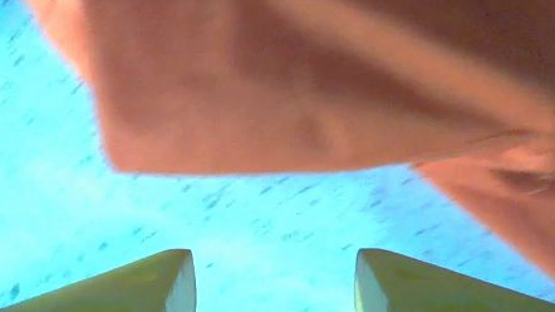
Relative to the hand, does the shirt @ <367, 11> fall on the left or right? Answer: Right.
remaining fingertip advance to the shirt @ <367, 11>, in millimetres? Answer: 79 millimetres.
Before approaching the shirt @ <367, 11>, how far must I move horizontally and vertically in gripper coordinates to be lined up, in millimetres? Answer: 29 millimetres right; 27 millimetres up.
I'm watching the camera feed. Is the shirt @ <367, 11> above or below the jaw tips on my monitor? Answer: Above.
